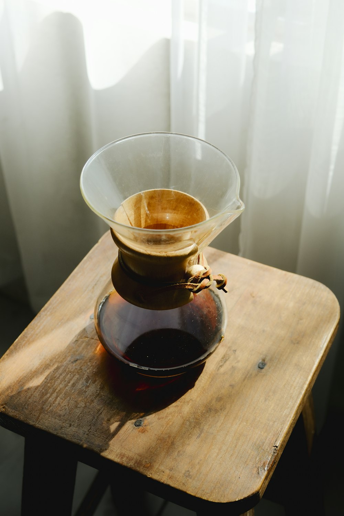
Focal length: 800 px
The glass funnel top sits 25.0 inches from the camera.
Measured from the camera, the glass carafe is 22.1 inches away.
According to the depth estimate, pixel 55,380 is 24.9 inches from the camera.
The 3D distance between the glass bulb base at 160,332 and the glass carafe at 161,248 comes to 2.9 inches.
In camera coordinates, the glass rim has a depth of 21.0 inches.
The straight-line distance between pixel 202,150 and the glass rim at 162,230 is 4.1 inches.
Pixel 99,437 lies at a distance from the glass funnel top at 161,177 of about 8.1 inches.
